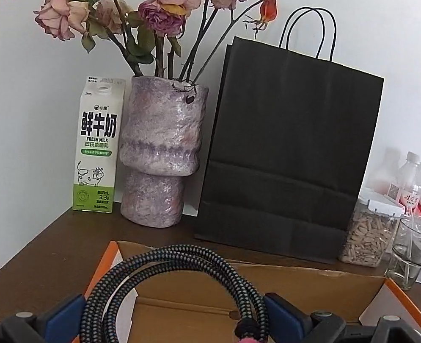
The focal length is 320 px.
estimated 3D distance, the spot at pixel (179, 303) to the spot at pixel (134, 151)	0.255 m
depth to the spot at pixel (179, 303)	0.318 m
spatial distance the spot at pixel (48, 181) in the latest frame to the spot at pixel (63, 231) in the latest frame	0.234 m
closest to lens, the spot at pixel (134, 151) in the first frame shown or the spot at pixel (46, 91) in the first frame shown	The spot at pixel (134, 151) in the first frame shown
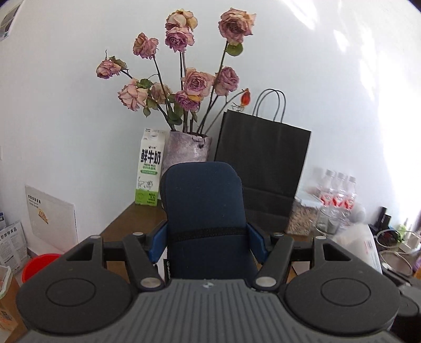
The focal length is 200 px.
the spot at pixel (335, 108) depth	0.581 m
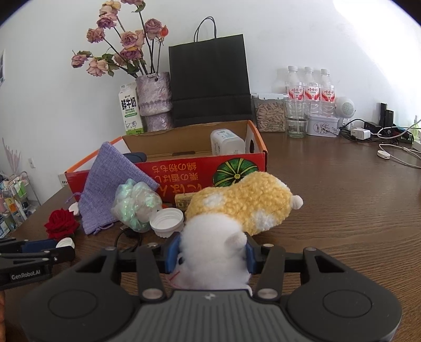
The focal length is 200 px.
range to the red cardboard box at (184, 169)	0.247 m
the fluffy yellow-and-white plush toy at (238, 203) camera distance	0.143 m
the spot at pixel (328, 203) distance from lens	0.241 m
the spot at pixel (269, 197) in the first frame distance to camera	0.501 m
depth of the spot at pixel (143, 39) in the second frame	0.376 m
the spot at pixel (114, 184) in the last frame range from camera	0.254 m
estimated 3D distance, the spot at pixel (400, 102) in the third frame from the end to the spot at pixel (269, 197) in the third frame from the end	0.367 m
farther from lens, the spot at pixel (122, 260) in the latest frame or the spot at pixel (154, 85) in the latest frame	The spot at pixel (154, 85) in the latest frame
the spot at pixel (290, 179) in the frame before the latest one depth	0.531 m
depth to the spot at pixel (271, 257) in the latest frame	0.082 m
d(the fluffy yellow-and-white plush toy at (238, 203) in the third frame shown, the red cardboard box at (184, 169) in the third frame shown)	0.122 m
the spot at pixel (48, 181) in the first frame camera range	0.621 m
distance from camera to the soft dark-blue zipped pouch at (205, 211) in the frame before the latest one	0.131 m
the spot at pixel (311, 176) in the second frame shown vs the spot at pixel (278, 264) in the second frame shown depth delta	0.573 m
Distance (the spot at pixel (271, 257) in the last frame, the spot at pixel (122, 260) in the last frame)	0.071 m
